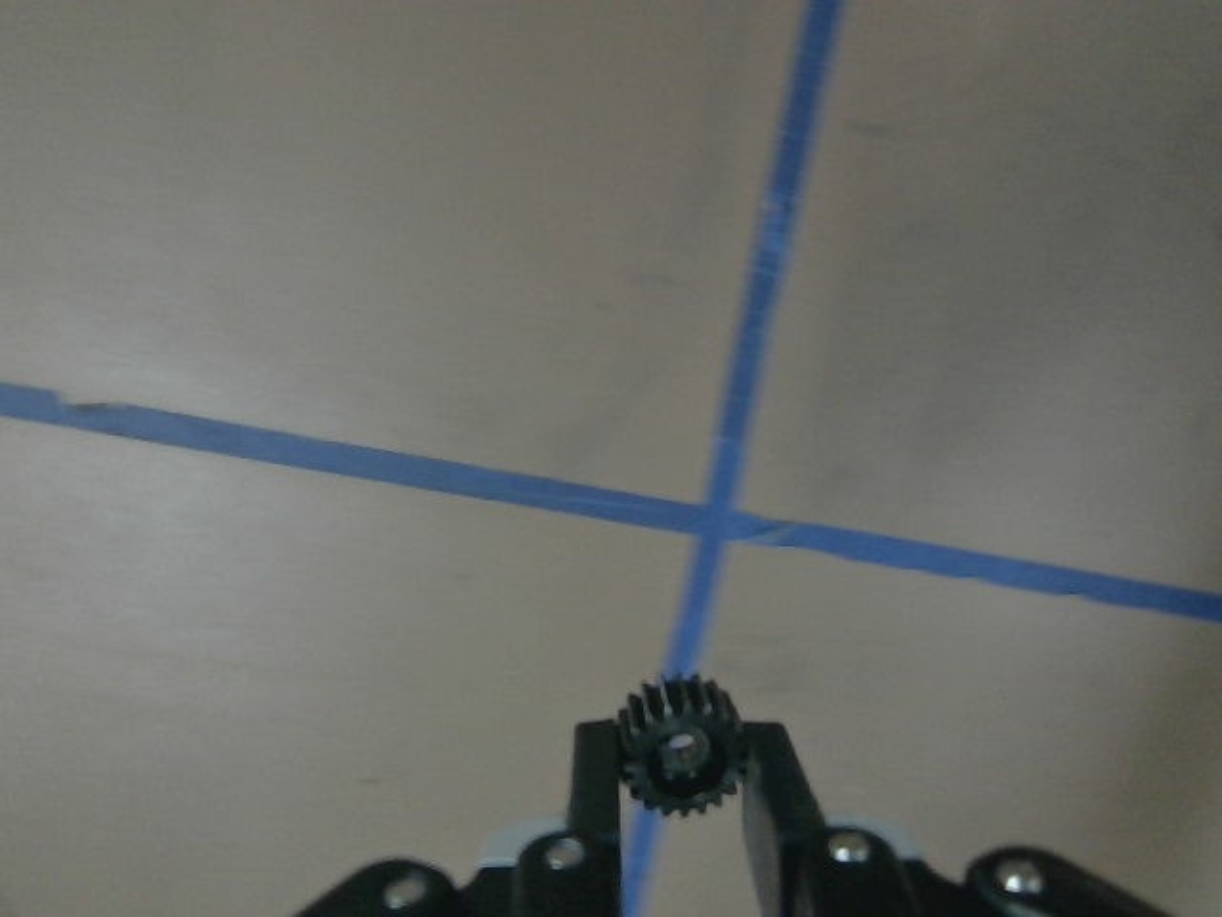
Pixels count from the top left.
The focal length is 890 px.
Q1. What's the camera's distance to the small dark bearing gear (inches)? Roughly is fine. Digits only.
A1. 6

